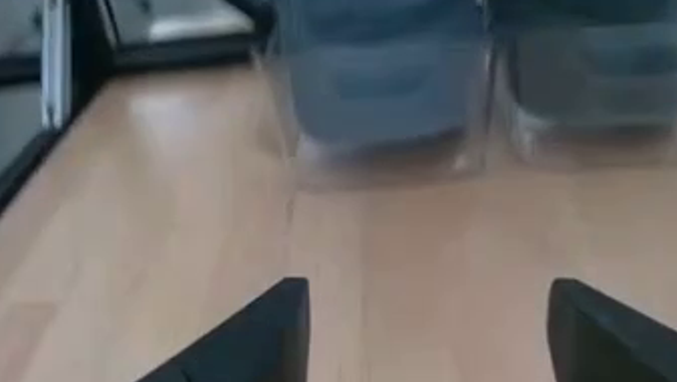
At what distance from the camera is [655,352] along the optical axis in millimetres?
76

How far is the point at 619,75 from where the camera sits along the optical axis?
0.438 metres

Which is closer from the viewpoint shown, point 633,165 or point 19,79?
point 633,165

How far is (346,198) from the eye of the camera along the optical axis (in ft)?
1.513

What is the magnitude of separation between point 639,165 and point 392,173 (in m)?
0.176

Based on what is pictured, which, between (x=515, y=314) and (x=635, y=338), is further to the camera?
(x=515, y=314)

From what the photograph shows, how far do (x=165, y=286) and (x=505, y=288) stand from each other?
203 mm

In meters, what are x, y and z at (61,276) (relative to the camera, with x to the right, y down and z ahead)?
(-0.177, 0.055, 0.427)

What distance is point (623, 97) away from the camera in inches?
17.52

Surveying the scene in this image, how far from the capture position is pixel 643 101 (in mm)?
445

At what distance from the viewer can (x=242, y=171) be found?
513 millimetres

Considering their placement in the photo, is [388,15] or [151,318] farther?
[388,15]

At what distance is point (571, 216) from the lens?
416 millimetres

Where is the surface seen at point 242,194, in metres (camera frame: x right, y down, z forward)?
(-0.070, 0.002, 0.484)

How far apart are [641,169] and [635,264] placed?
0.356 feet

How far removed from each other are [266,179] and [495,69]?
0.610 ft

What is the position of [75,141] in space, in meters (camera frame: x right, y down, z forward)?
(-0.234, -0.044, 0.595)

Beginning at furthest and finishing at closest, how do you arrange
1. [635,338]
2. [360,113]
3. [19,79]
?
[19,79] → [360,113] → [635,338]

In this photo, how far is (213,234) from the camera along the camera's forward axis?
1.461 ft

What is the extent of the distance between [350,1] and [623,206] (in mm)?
226

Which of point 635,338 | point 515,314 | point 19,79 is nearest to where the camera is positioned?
point 635,338

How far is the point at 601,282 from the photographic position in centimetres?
36.0
